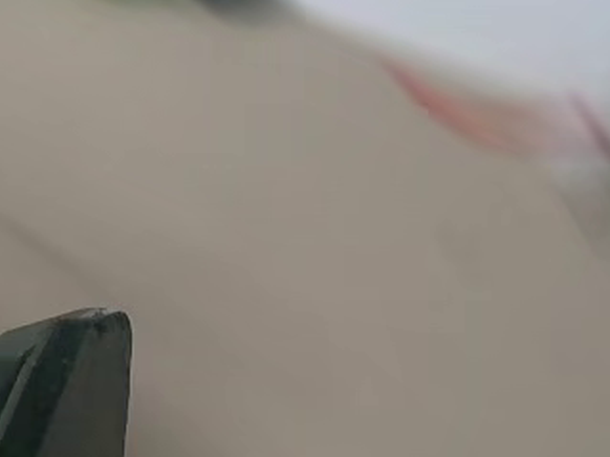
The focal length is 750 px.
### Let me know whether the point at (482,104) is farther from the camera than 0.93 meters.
No.

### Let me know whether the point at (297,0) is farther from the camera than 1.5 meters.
No.

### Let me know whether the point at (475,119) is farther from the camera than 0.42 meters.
Yes.

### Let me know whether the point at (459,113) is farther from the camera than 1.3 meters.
No.

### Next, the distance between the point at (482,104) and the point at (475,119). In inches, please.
~1.3 inches

